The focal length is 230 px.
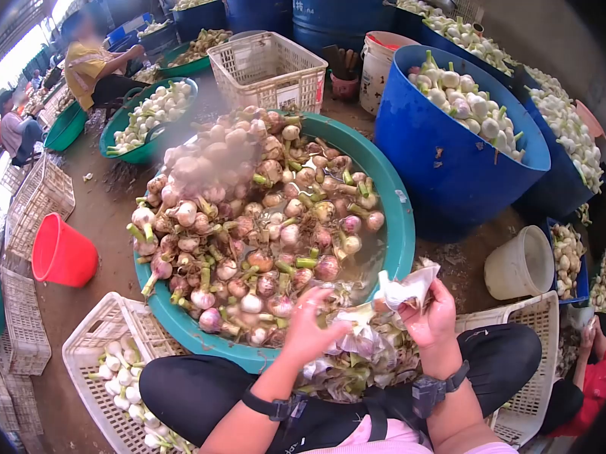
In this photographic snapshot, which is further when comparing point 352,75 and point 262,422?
point 352,75

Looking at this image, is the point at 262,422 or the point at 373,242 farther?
the point at 373,242

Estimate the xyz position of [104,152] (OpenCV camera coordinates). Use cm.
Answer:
(-87.4, -34.0, 71.1)

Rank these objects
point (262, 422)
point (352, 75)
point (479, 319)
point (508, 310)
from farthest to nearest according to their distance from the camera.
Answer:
point (352, 75), point (479, 319), point (508, 310), point (262, 422)

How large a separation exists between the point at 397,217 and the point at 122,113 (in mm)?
1368

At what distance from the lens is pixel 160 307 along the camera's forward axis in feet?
1.487

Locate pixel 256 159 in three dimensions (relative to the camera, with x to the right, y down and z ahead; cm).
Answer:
(-11.9, -17.5, 58.0)

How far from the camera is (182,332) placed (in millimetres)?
433

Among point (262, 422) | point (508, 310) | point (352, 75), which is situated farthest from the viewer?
point (352, 75)

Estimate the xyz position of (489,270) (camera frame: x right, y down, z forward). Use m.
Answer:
(0.749, 0.168, 0.694)

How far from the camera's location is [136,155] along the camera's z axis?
0.756m

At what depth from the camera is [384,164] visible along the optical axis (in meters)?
0.630

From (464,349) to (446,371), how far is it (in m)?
0.171

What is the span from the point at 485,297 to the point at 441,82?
809 mm

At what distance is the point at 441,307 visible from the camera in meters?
0.272

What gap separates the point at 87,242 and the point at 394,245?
108.8 cm

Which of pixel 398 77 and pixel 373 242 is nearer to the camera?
pixel 398 77

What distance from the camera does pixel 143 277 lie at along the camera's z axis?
480 millimetres

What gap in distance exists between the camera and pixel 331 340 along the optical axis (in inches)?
12.42

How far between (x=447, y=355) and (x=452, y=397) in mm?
71

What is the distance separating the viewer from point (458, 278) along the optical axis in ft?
2.314

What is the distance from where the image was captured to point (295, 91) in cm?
77.2

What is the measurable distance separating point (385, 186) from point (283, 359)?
1.699 feet
